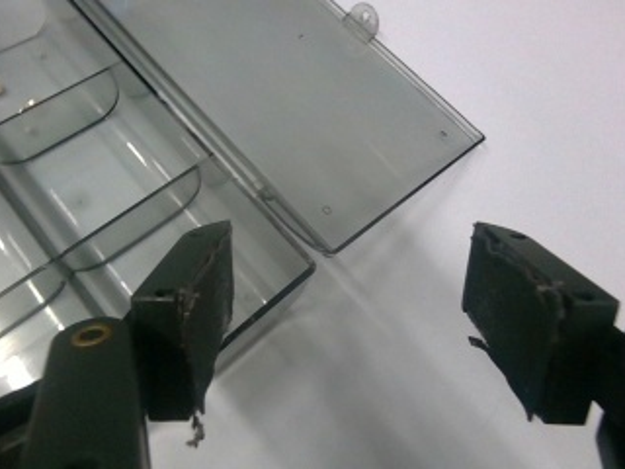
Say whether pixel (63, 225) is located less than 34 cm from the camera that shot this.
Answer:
yes
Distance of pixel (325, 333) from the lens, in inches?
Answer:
6.7
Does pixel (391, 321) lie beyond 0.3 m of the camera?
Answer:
no
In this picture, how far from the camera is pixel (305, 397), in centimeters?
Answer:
15.9
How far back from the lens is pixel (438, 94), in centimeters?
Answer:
22.6
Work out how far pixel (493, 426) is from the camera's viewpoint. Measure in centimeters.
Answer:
16.6
